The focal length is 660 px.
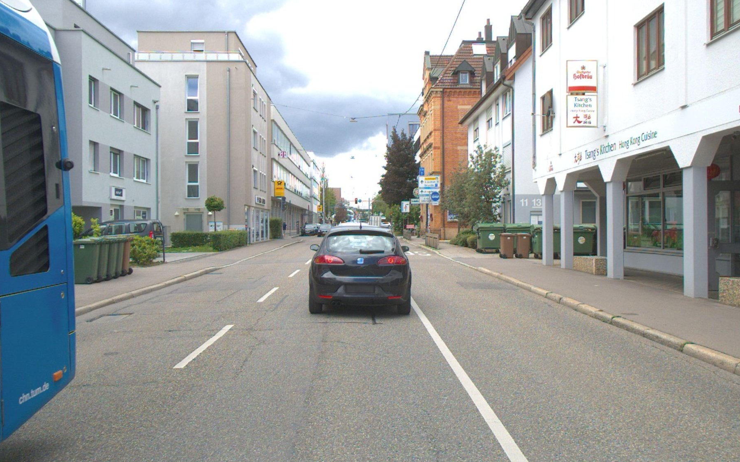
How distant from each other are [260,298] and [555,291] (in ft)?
20.5

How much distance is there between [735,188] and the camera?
14.6 m

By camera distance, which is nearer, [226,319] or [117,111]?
[226,319]

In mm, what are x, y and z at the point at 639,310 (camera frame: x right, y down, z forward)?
(4530, 1276, 11101)

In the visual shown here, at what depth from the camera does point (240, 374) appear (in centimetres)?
679

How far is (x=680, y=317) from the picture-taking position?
10.2 m

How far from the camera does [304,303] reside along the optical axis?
12.9 meters

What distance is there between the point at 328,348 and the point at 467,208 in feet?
90.6

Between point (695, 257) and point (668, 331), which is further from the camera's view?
point (695, 257)

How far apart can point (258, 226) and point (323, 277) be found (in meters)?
40.8

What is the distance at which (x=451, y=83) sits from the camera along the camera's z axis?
2097 inches

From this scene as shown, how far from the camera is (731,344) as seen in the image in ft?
26.1

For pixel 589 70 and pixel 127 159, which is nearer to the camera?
pixel 589 70

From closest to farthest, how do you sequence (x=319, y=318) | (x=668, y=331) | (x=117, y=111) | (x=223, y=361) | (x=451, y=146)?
(x=223, y=361), (x=668, y=331), (x=319, y=318), (x=117, y=111), (x=451, y=146)

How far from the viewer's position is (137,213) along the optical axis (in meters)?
36.3

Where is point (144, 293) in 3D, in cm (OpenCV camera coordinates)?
(-519, 137, 1537)

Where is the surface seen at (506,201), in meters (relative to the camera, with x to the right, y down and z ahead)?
(7.39, -1.51, 35.79)

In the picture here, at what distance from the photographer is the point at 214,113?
44.5 metres

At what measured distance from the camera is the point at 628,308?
1136 centimetres

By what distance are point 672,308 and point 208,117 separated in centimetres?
3770

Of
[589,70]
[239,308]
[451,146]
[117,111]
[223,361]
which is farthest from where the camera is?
[451,146]

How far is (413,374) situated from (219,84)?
133 feet

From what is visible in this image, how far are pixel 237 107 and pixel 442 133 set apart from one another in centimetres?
1701
